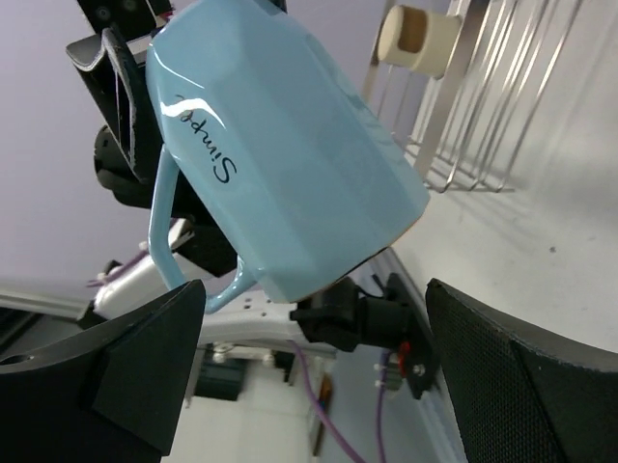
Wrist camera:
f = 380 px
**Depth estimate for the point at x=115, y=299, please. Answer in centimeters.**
About 43.5 centimeters.

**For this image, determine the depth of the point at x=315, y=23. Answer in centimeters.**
About 62.1 centimeters.

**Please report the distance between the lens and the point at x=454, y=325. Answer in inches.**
About 4.7 inches.

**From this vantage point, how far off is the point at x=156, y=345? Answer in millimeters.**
About 105 millimeters.

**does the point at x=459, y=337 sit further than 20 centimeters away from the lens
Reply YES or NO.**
NO.

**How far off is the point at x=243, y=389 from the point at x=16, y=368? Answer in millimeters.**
About 3093 millimeters.

